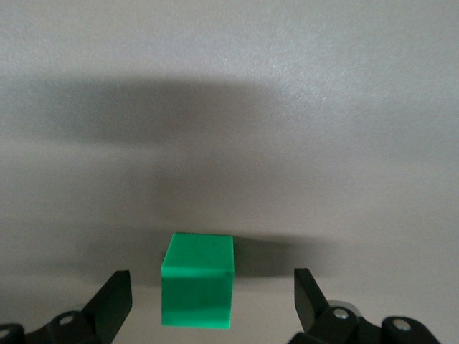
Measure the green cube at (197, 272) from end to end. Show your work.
True size ≈ 4.8 cm
Edge pixels: (194, 327), (200, 234)
Size in pixels = √((200 - 194)² + (327 - 234)²) = 93 px
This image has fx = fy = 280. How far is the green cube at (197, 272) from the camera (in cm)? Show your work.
Distance from the camera = focal length × true size / size in pixels = 280 × 4.8 / 93 = 14.5 cm
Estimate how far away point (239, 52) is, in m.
0.137
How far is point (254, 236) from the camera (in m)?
0.165
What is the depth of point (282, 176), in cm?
15.5
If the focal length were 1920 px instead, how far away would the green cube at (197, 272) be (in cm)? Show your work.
Distance from the camera = focal length × true size / size in pixels = 1920 × 4.8 / 93 = 99.1 cm
